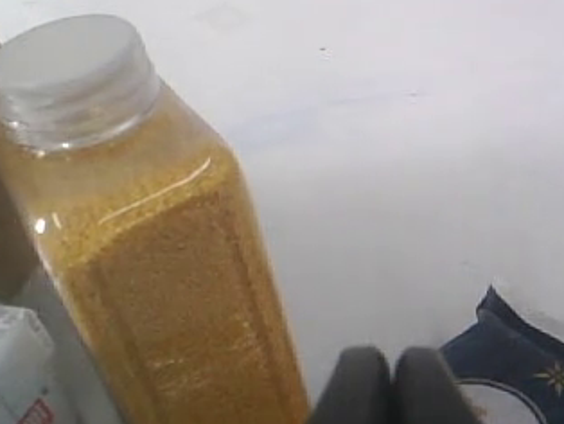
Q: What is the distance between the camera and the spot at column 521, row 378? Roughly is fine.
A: 0.28 m or so.
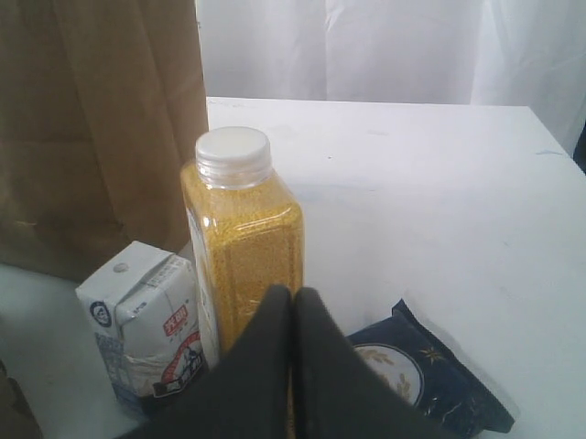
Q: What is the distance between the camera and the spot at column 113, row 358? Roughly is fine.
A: 0.25 m or so.
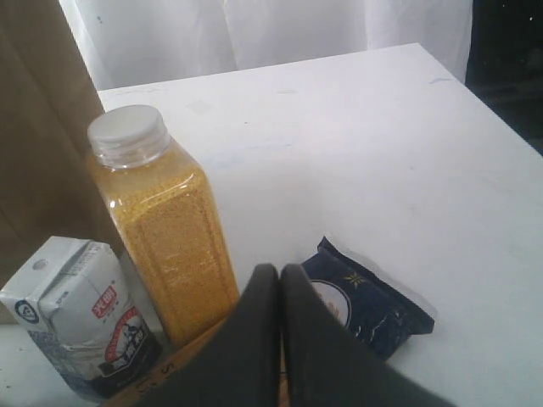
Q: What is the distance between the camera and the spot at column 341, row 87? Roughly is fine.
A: 0.59 m or so.
